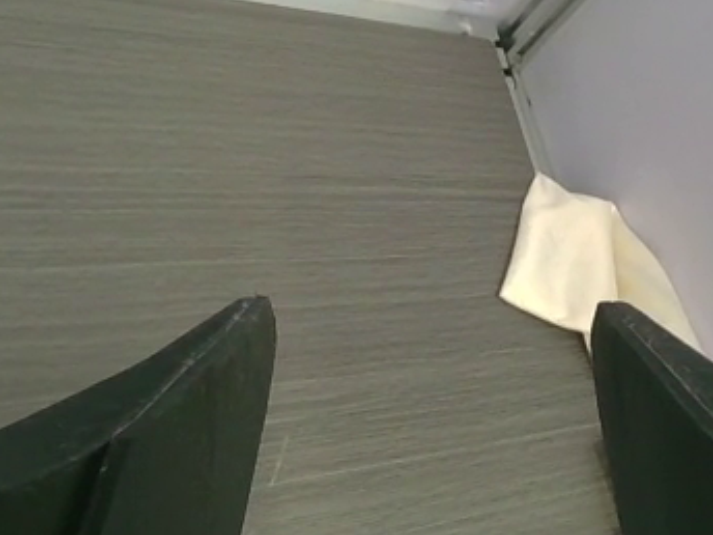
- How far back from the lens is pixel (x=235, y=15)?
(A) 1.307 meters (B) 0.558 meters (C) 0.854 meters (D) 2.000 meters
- B
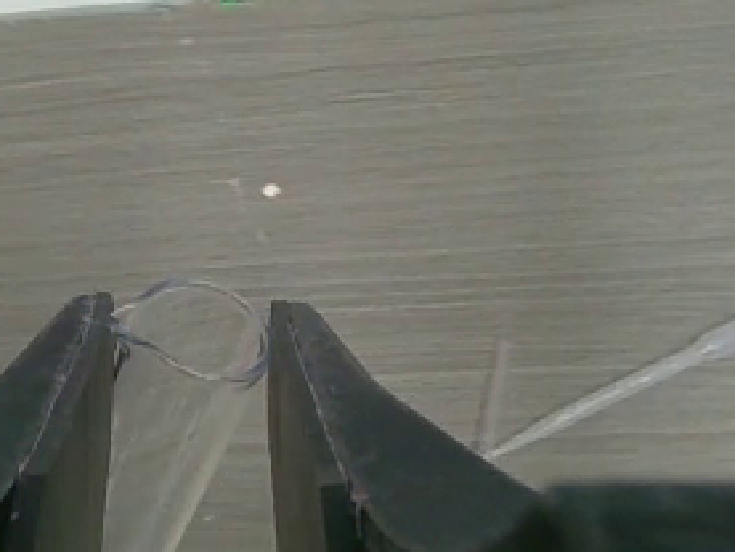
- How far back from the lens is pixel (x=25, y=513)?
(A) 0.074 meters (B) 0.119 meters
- A
